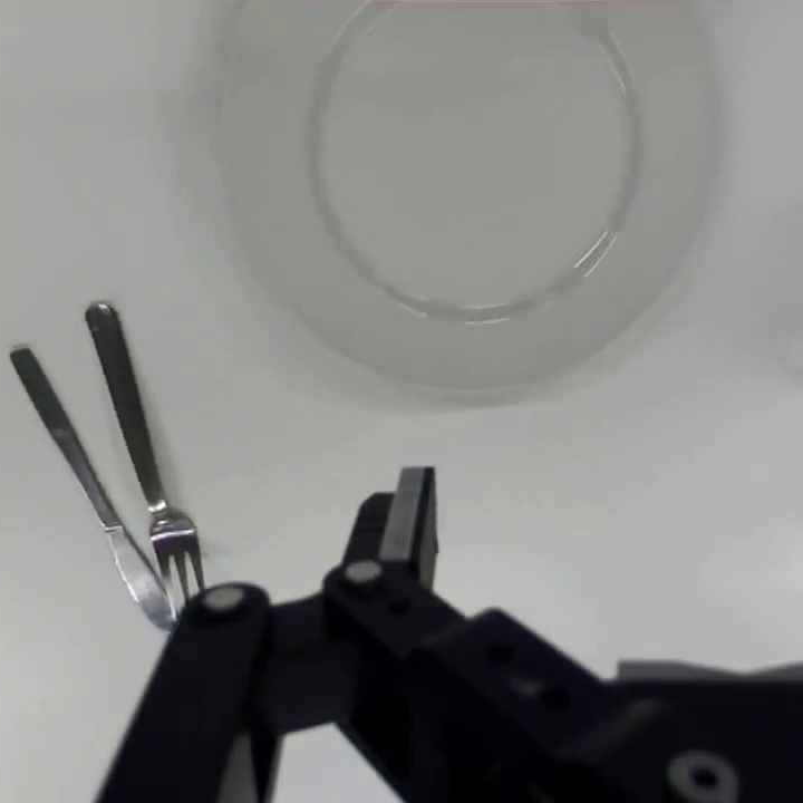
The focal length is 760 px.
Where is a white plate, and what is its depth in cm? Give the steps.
Location: (468, 143)
Opposite edges: (229, 193), (706, 196)
Span in pixels = sqrt((706 - 229)^2 + (196 - 193)^2) = 477 px
True span ≈ 25.7 cm
Depth = focal length * true span / span in pixels = 760 * 25.7 / 477 = 40.9 cm
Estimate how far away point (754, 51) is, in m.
0.42
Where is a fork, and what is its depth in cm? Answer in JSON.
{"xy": [171, 525], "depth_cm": 44.5}
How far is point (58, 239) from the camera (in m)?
0.37
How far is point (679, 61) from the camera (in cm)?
40.1
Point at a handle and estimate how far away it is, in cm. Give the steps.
Location: (102, 319)
Opposite edges: (97, 302), (162, 508)
Span in pixels = sqrt((162 - 97)^2 + (508 - 302)^2) = 216 px
True span ≈ 12.2 cm
Depth = focal length * true span / span in pixels = 760 * 12.2 / 216 = 42.9 cm
